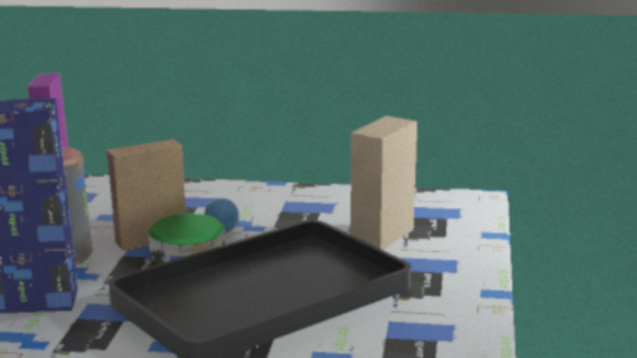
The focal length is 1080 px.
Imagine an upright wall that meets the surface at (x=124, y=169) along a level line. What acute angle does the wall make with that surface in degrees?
0
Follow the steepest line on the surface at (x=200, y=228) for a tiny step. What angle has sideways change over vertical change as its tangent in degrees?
89
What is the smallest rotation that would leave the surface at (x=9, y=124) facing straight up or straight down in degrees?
90
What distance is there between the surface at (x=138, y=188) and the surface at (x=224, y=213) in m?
0.106
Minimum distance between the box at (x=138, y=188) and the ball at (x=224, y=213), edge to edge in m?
0.023
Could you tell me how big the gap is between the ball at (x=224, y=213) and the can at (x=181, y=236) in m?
0.010
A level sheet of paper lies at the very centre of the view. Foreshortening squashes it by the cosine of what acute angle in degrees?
70
